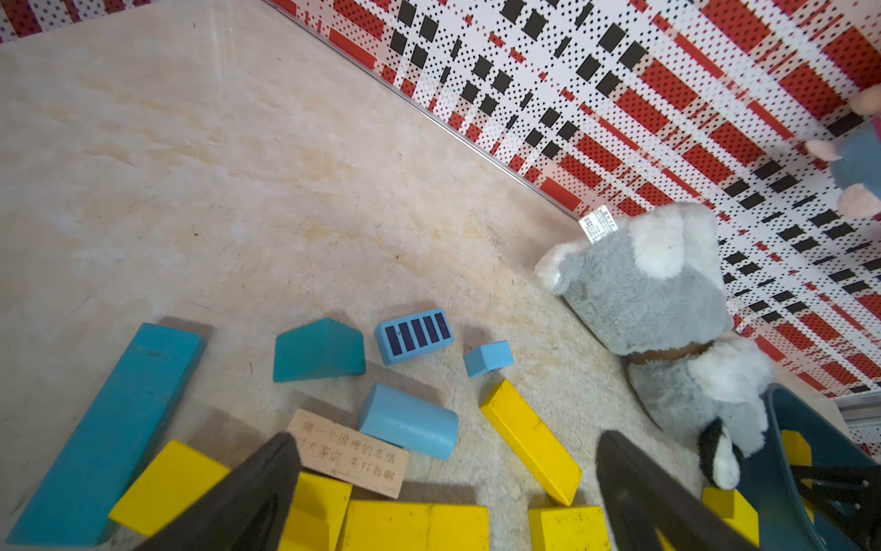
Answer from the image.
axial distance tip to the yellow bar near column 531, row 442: 95 millimetres
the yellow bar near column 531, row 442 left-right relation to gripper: right
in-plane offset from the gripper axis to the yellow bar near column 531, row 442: 66 millimetres to the right / 129 millimetres down
